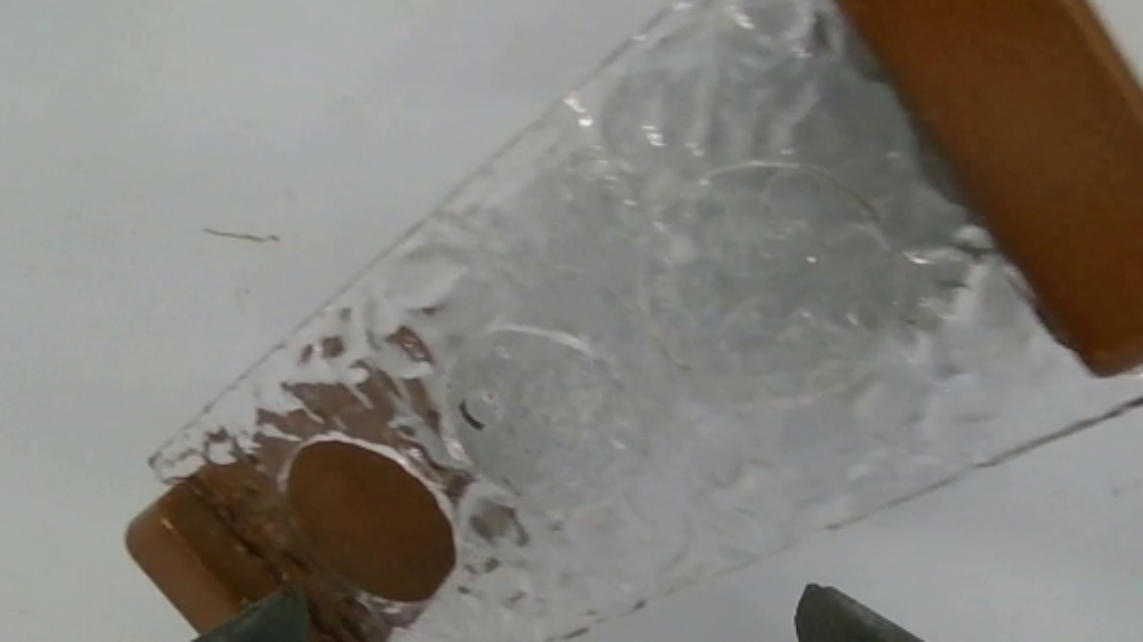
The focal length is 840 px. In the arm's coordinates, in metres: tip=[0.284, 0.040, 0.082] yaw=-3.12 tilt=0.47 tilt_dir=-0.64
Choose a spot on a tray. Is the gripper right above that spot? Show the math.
Tray: pixel (694, 317)
Spot straight below the gripper: (562, 463)
Gap right in the image ≈ 0.022 m
Gap up in the image ≈ 0.038 m
Image right, in the arm's axes = (cos(yaw), sin(yaw)) = (cos(-3.12), sin(-3.12)) = (-1.000, -0.022)
Image up, in the arm's axes = (-sin(yaw), cos(yaw)) = (0.022, -1.000)
Move = gap right · image right + gap up · image up = 0.022 · (-1.000, -0.022) + 0.038 · (0.022, -1.000) = (-0.021, -0.038) m
New position = tip + move = (0.284, 0.040) + (-0.021, -0.038) = (0.263, 0.002) m
Distance to move = √((-0.021)² + (-0.038)²) = 0.043 m
Lined up (within 0.02 m)? 0.043 ≥ 0.02, so no
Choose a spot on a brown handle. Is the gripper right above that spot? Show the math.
Brown handle: pixel (1037, 101)
Spot straight below the gripper: (562, 463)
Gap right in the image ≈ 0.057 m
Gap up in the image ≈ 0.074 m
Image right, in the arm's axes = (cos(yaw), sin(yaw)) = (cos(-3.12), sin(-3.12)) = (-1.000, -0.022)
Image up, in the arm's axes = (-sin(yaw), cos(yaw)) = (0.022, -1.000)
Move = gap right · image right + gap up · image up = 0.057 · (-1.000, -0.022) + 0.074 · (0.022, -1.000) = (-0.055, -0.075) m
New position = tip + move = (0.284, 0.040) + (-0.055, -0.075) = (0.229, -0.035) m
Distance to move = √((-0.055)² + (-0.075)²) = 0.093 m
Lined up (within 0.02 m)? 0.093 ≥ 0.02, so no
